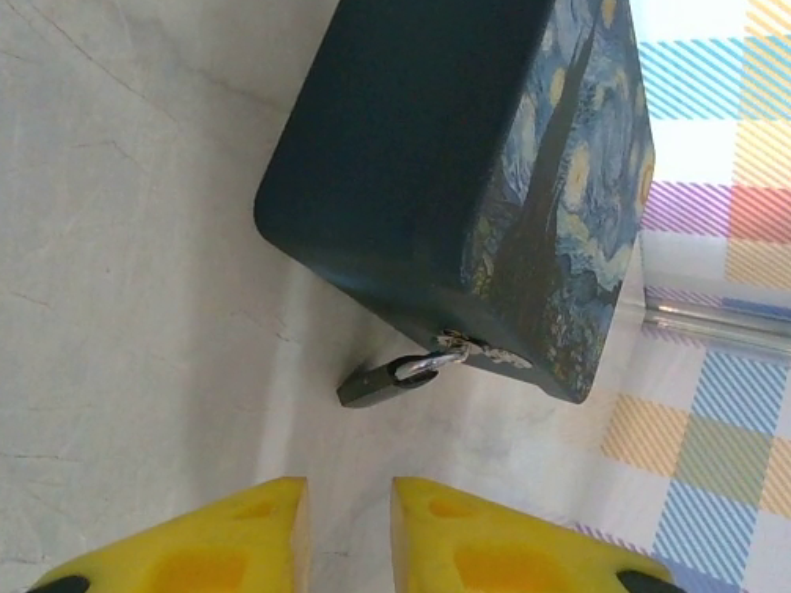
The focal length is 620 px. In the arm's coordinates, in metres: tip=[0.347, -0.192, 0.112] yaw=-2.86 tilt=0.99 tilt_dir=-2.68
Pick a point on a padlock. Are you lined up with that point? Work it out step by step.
Padlock: pixel (378, 381)
Going straight down, the gripper lands at: (18, 366)
Error right in the picture ≈ 0.117 m
Error up in the picture ≈ -0.048 m
Picture right, in the arm's axes = (cos(yaw), sin(yaw)) = (cos(-2.86), sin(-2.86)) = (-0.961, -0.278)
Picture up, in the arm's axes = (-sin(yaw), cos(yaw)) = (0.278, -0.961)
Move = error right * picture right + error up * picture up = 0.117 * (-0.961, -0.278) + (-0.048) * (0.278, -0.961) = (-0.126, 0.014) m
Goal = tip + move = (0.347, -0.192) + (-0.126, 0.014) = (0.221, -0.178) m
Length of the move = sqrt((-0.126)^2 + 0.014^2) = 0.127 m
Lined up (within 0.02 m)? 0.127 >= 0.02, so no
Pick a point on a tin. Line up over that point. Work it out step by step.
Tin: pixel (447, 134)
Going straight down, the gripper lands at: (18, 366)
Error right in the picture ≈ 0.088 m
Error up in the picture ≈ 0.048 m
Picture right, in the arm's axes = (cos(yaw), sin(yaw)) = (cos(-2.86), sin(-2.86)) = (-0.961, -0.278)
Picture up, in the arm's axes = (-sin(yaw), cos(yaw)) = (0.278, -0.961)
Move = error right * picture right + error up * picture up = 0.088 * (-0.961, -0.278) + 0.048 * (0.278, -0.961) = (-0.071, -0.071) m
Goal = tip + move = (0.347, -0.192) + (-0.071, -0.071) = (0.276, -0.263) m
Length of the move = sqrt((-0.071)^2 + (-0.071)^2) = 0.100 m
Lined up already (within 0.02 m)? 0.100 >= 0.02, so no
